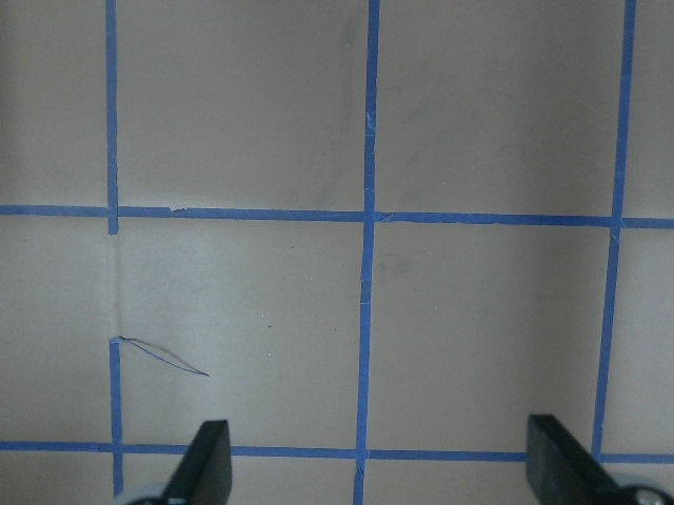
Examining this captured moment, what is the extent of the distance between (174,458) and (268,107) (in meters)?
0.361

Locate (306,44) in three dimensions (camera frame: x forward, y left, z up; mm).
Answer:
(455, 30, 194)

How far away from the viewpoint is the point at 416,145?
1.526 feet

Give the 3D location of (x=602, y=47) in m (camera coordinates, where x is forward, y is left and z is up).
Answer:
(0.457, -0.247, 0.192)

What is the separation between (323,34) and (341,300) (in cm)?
25.2

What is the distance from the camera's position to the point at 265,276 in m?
0.477

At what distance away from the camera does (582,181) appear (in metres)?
0.469

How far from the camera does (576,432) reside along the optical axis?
1.622ft

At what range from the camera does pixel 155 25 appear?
0.453 m

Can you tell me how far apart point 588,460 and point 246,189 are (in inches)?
15.63

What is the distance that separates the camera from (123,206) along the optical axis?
47.0cm

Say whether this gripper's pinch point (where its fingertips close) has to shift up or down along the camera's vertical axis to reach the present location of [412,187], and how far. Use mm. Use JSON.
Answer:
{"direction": "up", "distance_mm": 120}

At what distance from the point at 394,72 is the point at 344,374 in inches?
11.62

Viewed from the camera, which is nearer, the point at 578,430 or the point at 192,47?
the point at 192,47

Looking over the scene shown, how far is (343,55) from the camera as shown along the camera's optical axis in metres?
0.457

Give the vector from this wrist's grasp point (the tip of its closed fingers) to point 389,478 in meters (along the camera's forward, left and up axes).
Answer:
(0.338, -0.039, -0.172)

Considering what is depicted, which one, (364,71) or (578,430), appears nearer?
(364,71)

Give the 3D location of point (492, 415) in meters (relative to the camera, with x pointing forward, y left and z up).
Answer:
(0.492, -0.154, -0.163)

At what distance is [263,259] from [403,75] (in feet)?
0.719

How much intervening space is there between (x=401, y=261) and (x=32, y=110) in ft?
1.245

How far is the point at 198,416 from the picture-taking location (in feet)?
1.612

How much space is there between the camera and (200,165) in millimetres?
466

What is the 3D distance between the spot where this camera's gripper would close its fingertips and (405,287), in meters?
0.324

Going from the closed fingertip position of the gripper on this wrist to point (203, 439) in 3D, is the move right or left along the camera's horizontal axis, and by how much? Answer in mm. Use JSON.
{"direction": "left", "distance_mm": 48}
